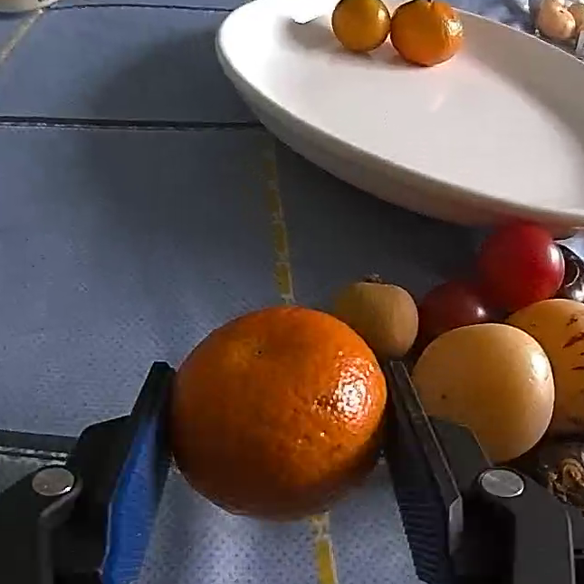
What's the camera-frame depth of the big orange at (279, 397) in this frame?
Around 9.7 cm.
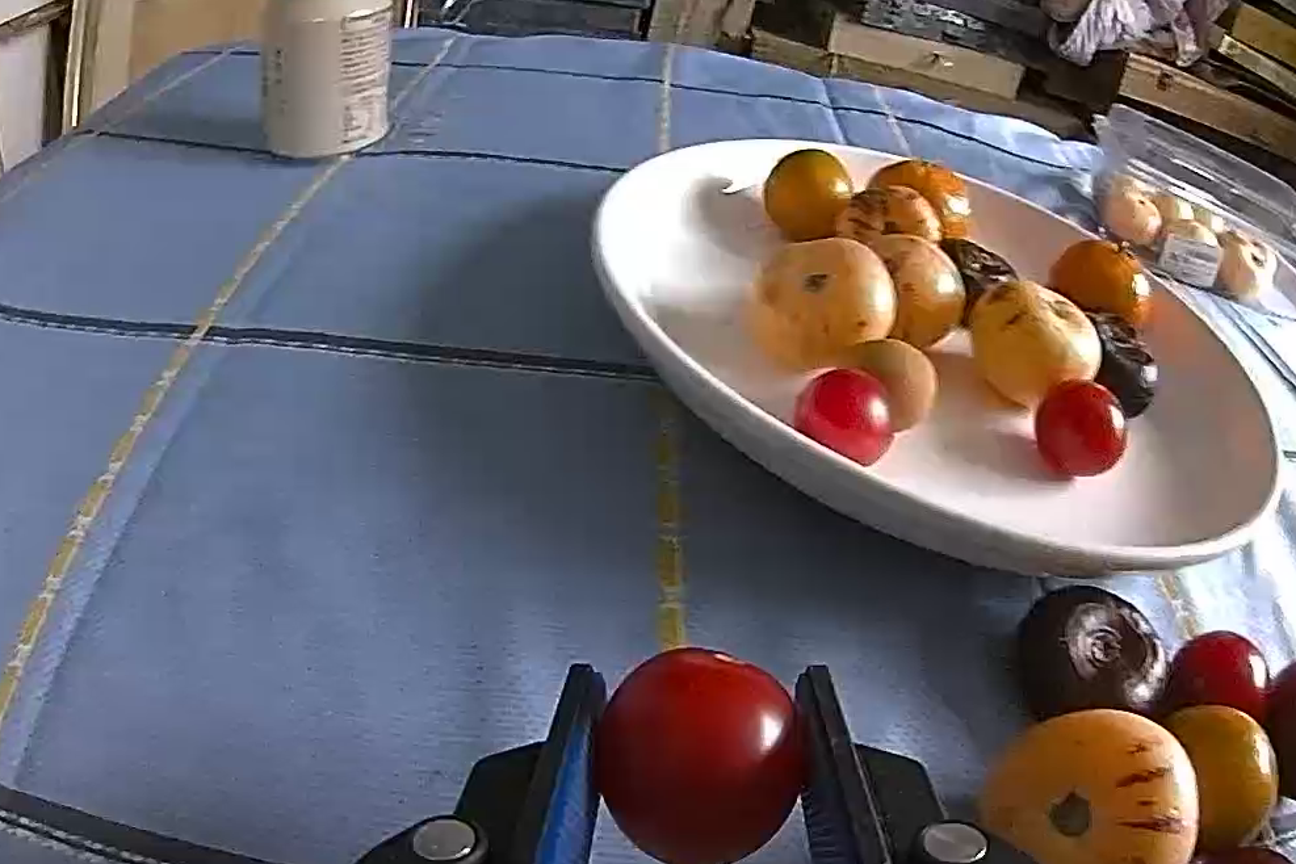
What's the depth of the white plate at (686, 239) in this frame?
Around 29.5 cm.
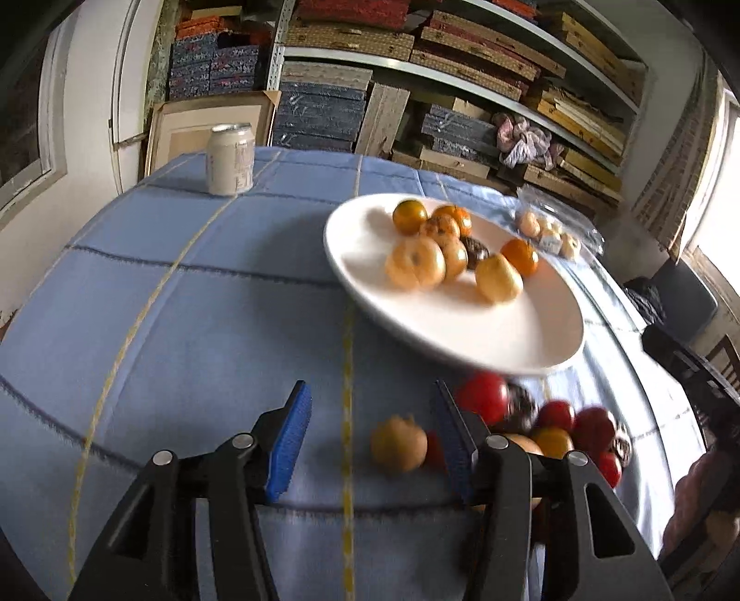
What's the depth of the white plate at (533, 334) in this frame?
Around 22.7 cm.
